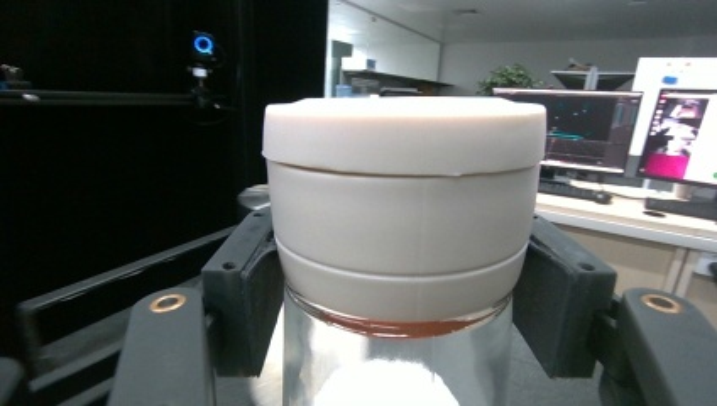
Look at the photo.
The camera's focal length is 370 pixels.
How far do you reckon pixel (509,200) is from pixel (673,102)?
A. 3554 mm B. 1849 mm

B. 1849 mm

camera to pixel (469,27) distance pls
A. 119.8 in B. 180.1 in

B. 180.1 in

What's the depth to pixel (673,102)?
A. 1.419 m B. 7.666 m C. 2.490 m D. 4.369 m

A. 1.419 m

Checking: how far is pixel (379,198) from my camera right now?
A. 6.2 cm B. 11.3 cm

A. 6.2 cm

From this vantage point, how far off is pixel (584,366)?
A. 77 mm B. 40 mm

A. 77 mm

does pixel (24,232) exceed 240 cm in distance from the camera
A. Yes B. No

B. No

